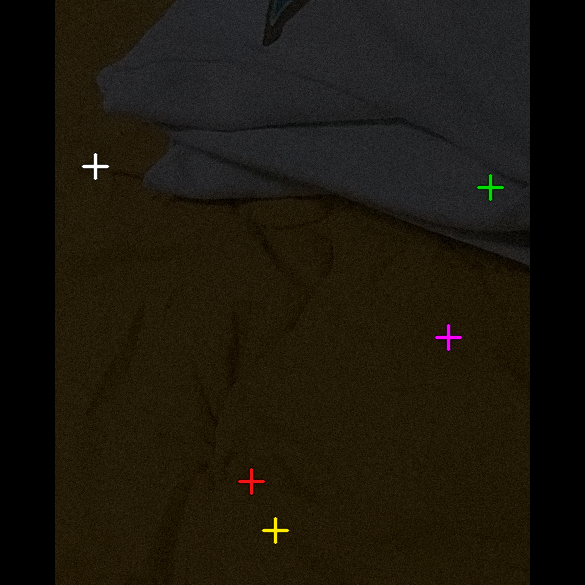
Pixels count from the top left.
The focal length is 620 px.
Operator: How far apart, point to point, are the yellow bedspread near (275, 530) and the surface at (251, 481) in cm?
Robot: Approximately 2.1 centimetres.
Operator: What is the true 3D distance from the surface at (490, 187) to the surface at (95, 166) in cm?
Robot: Approximately 31.0 centimetres.
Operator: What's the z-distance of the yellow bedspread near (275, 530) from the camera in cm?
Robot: Approximately 18.7 centimetres.
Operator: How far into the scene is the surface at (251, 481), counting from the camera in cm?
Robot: Approximately 20.3 centimetres.
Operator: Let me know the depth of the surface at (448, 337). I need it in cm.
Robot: Approximately 16.3 centimetres.
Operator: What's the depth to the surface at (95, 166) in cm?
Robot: Approximately 39.3 centimetres.
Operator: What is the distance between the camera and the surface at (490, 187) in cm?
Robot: Approximately 14.8 centimetres.
